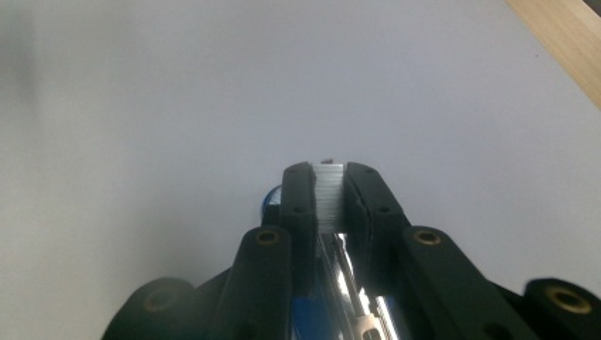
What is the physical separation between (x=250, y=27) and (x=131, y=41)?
86 mm

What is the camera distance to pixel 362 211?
0.262 feet

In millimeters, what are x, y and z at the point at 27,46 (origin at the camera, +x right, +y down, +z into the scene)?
(-192, -87, 216)

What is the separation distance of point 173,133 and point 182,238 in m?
0.066

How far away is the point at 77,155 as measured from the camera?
0.591ft

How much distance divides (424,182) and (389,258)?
11.4 centimetres

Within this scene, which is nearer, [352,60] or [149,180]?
[149,180]

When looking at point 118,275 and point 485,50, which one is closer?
point 118,275

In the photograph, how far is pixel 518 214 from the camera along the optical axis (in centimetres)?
16.9

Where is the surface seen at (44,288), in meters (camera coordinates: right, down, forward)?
(-0.124, 0.058, 0.149)

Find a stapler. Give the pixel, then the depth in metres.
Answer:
(357, 313), 0.095 metres

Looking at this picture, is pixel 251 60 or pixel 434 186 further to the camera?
pixel 251 60

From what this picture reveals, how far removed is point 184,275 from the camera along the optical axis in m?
0.153

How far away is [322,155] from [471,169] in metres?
0.088

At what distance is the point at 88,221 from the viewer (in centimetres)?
16.3

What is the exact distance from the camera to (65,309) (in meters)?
0.145

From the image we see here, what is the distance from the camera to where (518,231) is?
165mm

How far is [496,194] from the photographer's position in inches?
6.86
